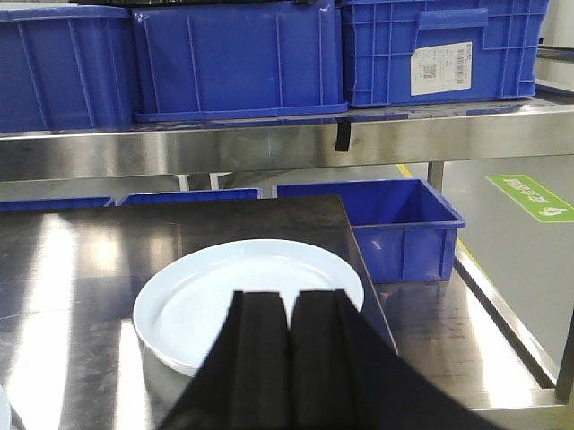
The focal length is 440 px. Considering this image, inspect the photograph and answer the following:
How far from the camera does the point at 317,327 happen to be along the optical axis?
0.099 meters

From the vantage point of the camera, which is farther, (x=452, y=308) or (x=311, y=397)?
(x=452, y=308)

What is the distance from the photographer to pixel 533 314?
1558mm

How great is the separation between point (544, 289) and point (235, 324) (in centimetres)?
186.6

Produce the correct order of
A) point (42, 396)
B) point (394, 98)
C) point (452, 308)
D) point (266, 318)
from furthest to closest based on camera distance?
1. point (452, 308)
2. point (394, 98)
3. point (42, 396)
4. point (266, 318)

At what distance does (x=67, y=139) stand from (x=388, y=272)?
88.0 centimetres

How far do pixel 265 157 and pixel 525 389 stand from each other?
2.198 ft

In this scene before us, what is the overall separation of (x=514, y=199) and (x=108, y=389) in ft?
8.150

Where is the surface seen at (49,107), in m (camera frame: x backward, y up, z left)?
(-0.645, 0.131, 0.340)

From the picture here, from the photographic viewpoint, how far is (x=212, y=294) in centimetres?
40.5

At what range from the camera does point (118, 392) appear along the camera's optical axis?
303 mm

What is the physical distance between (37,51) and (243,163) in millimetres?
322

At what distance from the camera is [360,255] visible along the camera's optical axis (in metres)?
0.462

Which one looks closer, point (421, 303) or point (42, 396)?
point (42, 396)

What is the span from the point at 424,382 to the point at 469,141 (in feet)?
1.838

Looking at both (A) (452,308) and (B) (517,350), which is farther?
(A) (452,308)

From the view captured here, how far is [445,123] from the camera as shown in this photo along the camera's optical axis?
22.69 inches

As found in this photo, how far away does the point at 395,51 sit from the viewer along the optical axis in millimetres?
740

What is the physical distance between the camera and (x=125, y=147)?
0.588 m

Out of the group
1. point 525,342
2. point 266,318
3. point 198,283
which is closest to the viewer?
point 266,318

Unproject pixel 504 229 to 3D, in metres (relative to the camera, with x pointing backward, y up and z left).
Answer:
(-2.117, -0.146, -1.026)

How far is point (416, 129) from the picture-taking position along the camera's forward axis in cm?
58.1

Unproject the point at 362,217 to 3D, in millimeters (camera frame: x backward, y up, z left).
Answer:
(-1454, -60, -248)
